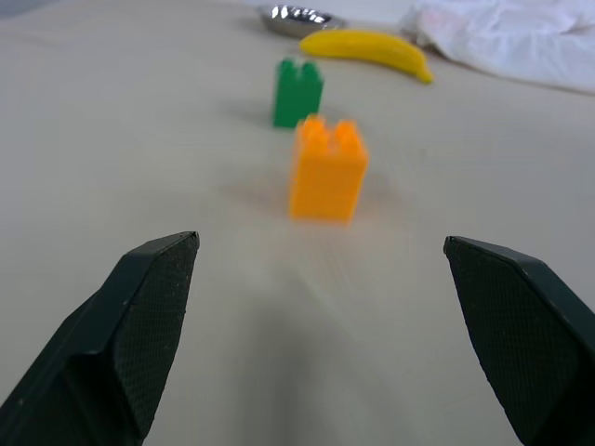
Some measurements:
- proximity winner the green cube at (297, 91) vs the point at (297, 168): the point at (297, 168)
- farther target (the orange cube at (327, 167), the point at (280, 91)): the point at (280, 91)
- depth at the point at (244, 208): 0.201 m
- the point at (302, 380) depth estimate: 0.124 m
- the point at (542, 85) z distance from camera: 0.508 m
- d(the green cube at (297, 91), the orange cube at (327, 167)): 0.115 m
